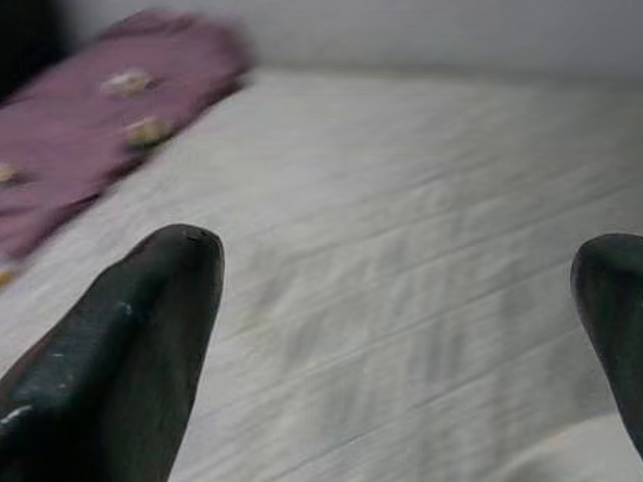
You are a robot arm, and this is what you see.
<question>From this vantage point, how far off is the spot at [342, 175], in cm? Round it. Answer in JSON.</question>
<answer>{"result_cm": 97}</answer>
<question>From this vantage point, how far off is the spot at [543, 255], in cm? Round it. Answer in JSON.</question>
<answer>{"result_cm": 75}</answer>
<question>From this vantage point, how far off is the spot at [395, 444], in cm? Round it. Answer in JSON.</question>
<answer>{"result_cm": 52}</answer>
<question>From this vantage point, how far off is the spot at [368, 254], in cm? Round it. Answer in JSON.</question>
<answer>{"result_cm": 77}</answer>
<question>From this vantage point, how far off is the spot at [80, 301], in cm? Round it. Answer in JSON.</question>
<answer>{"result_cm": 7}</answer>
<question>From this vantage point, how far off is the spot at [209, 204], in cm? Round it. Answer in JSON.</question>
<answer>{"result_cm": 92}</answer>
